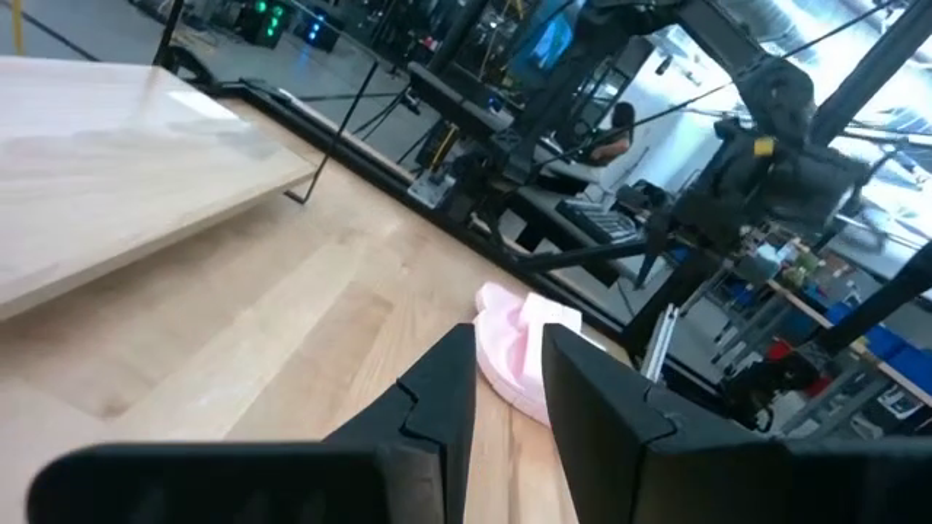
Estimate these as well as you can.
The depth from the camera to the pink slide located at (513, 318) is 540 millimeters.
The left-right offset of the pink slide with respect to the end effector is 38 millimeters right.
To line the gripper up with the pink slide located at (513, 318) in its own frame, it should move 38 millimeters right and 184 millimeters down.
